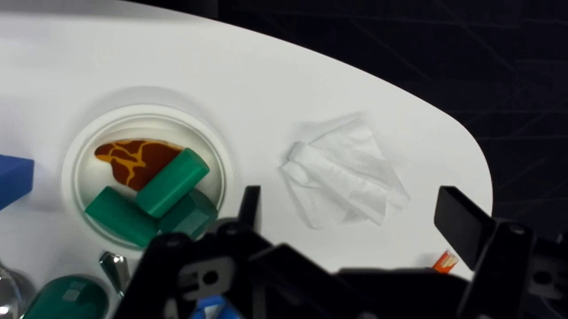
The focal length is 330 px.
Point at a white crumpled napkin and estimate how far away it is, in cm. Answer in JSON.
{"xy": [341, 173], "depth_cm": 31.8}
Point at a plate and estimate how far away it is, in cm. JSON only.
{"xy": [71, 177], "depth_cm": 28.1}
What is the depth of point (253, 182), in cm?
33.2
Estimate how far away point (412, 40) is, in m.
1.11
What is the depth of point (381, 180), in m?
0.33
